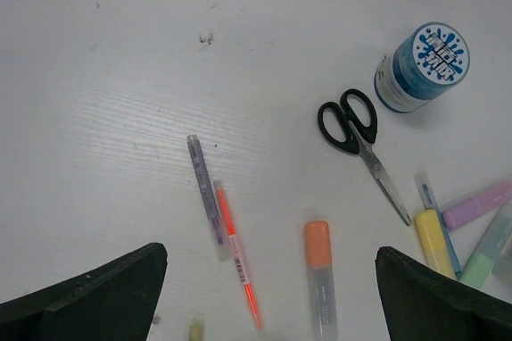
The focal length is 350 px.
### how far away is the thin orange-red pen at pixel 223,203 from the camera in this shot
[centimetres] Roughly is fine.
33 centimetres

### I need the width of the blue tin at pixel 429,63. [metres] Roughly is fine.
0.06 metres

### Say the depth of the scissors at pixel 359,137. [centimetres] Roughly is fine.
37 centimetres

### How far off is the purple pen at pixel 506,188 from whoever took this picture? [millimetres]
390 millimetres

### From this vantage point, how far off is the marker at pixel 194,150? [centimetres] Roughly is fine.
33 centimetres

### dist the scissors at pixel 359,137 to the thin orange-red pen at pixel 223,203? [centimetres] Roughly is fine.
16 centimetres

